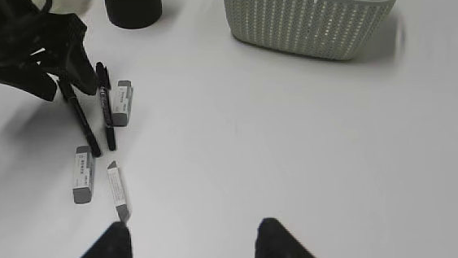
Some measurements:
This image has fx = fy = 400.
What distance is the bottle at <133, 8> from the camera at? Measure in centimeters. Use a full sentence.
The bottle at <133, 8> sits 51.0 cm from the camera.
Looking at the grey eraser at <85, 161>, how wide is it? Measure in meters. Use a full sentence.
To grasp the grey eraser at <85, 161>, the gripper must open about 0.018 m.
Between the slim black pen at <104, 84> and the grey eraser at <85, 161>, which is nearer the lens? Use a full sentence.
Checking the grey eraser at <85, 161> against the slim black pen at <104, 84>, the one with less depth is the grey eraser.
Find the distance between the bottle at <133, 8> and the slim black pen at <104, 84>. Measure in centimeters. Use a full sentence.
The distance of the bottle at <133, 8> from the slim black pen at <104, 84> is about 12.1 cm.
